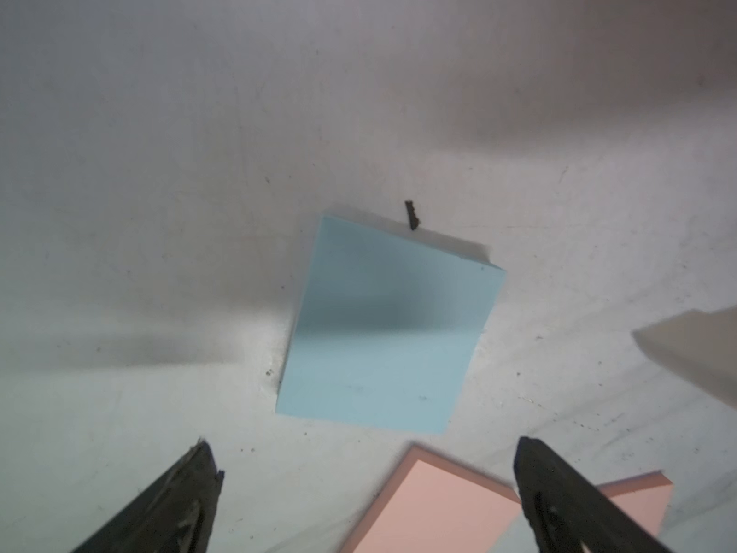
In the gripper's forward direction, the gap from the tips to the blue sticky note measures 4.7 cm.
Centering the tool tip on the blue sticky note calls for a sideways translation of 1.6 cm to the right.
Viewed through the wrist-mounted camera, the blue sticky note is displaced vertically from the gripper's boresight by 2.2 cm up.
